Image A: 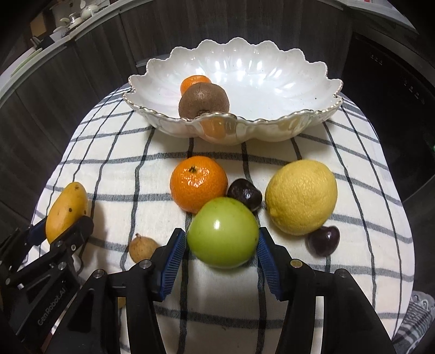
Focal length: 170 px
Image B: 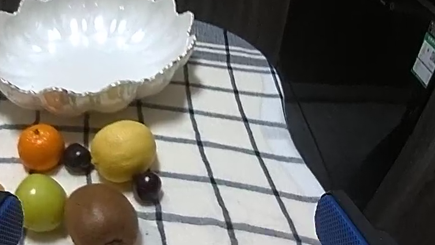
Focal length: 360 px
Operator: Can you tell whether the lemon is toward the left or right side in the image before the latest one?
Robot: Right
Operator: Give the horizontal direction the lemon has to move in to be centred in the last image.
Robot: Right
